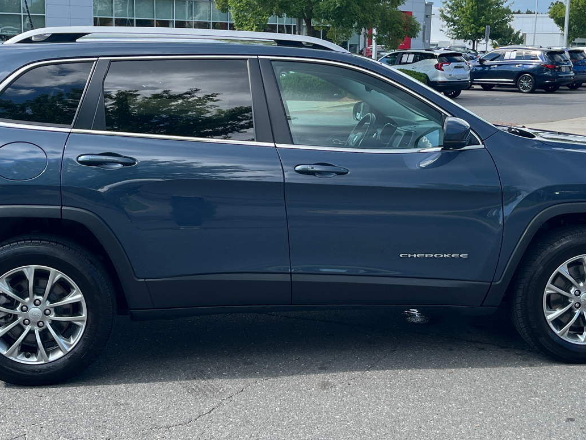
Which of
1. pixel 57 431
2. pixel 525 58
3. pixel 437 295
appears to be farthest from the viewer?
pixel 525 58

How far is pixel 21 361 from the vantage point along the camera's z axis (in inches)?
156

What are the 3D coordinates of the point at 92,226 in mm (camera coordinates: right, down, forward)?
(-975, 30, 3856)

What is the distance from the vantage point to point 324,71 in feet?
13.7

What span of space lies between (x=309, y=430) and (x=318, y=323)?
1.43 m

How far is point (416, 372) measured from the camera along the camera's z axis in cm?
421

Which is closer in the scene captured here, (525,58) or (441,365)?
(441,365)

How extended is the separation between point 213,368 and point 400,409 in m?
1.06

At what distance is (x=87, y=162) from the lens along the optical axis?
384 centimetres

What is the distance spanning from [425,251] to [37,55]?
7.30 ft

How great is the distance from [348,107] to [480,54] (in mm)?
30641

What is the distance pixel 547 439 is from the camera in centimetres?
350

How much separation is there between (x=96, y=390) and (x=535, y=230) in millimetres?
2387

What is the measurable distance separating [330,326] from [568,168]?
5.62 ft

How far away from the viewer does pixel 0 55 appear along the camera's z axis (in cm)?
400

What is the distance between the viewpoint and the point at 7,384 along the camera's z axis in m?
4.05

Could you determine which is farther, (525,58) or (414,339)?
(525,58)

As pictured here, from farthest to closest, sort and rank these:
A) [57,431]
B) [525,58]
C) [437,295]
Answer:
[525,58], [437,295], [57,431]

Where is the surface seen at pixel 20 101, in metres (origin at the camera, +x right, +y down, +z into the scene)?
(-1.36, -0.59, 3.93)

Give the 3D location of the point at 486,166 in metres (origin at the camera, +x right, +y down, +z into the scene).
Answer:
(1.00, -0.28, 4.08)

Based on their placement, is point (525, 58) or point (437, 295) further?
point (525, 58)

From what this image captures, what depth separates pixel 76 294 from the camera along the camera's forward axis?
3.93m

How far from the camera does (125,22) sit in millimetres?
47189
